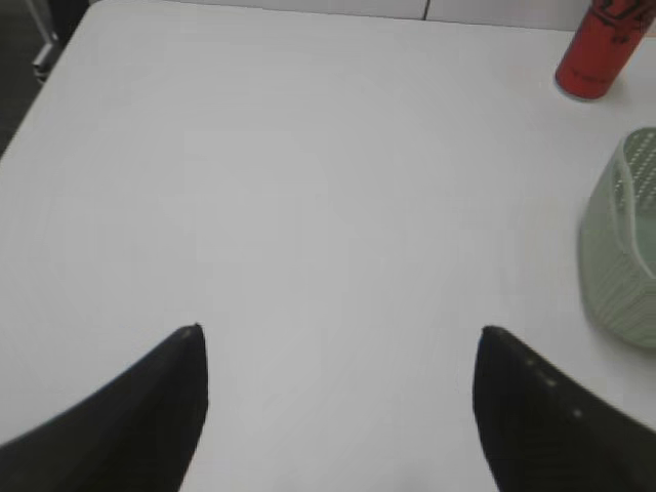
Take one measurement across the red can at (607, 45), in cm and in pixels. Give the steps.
Real size ≈ 5.7 cm
Edges: (577, 30), (629, 57)
Apparent size = √((629 − 577)² + (57 − 30)²) = 59 px
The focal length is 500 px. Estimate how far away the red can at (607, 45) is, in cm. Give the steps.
Depth = focal length × real size ÷ apparent size = 500 × 5.7 ÷ 59 = 48.3 cm
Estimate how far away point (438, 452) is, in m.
0.341
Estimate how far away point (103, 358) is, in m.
0.351
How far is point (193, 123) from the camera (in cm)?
47.5
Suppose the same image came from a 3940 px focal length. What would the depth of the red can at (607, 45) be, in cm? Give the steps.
Depth = focal length × real size ÷ apparent size = 3940 × 5.7 ÷ 59 = 380.6 cm
